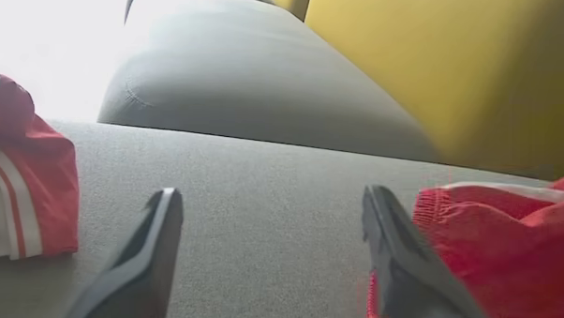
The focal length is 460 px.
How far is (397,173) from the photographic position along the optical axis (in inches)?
19.91

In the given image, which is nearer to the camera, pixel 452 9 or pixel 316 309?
pixel 316 309

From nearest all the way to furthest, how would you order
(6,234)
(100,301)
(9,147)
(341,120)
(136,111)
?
(100,301), (6,234), (9,147), (136,111), (341,120)

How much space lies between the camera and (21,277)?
0.266 meters

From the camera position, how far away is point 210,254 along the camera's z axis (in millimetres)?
322

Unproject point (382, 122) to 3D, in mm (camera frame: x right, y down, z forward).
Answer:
(171, -64, 790)

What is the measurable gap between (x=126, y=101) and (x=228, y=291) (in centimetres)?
44.5

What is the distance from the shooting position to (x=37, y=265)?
275 mm

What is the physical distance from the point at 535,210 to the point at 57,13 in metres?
2.180

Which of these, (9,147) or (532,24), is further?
(532,24)

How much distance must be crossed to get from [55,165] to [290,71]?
1.885 feet

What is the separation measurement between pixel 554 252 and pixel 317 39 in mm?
962

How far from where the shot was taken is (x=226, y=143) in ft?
1.560

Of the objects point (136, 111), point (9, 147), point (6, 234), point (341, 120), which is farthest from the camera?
point (341, 120)

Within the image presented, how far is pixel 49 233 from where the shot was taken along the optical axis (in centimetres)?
28.1

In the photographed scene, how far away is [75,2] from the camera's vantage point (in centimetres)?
223.7

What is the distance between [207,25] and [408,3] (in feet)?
1.456

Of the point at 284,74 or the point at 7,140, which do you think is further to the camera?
the point at 284,74

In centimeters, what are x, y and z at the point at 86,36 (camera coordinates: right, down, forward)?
(-80.7, -50.7, 183.0)

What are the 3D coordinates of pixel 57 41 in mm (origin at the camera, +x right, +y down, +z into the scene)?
(-859, -448, 1690)

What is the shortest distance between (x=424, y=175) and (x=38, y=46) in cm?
158.0

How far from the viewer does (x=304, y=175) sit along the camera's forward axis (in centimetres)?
45.5

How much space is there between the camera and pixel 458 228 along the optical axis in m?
0.295
